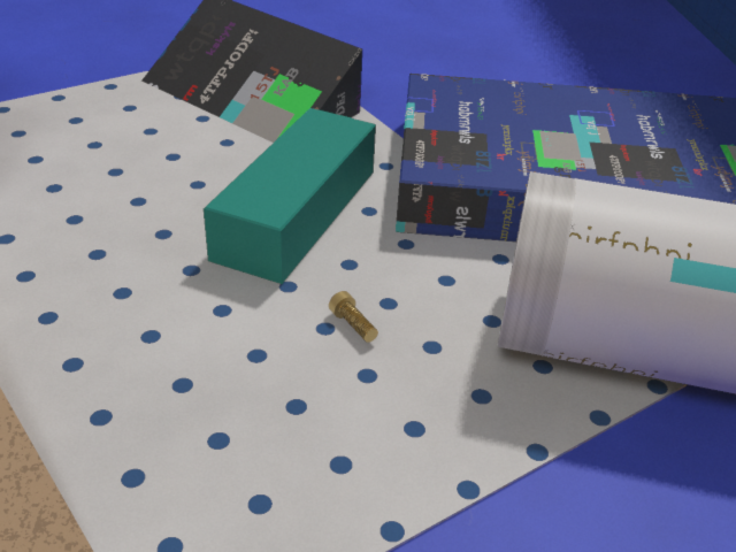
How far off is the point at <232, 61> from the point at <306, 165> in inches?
4.8 inches
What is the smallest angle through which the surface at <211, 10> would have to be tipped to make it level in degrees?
33 degrees
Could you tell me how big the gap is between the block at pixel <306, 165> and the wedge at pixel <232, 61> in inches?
0.4 inches
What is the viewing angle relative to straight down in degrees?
52 degrees
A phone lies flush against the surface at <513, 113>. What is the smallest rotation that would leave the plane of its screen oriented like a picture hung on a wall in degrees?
90 degrees
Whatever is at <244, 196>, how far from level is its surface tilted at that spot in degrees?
0 degrees
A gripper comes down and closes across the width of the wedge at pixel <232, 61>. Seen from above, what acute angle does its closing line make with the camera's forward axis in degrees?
39 degrees
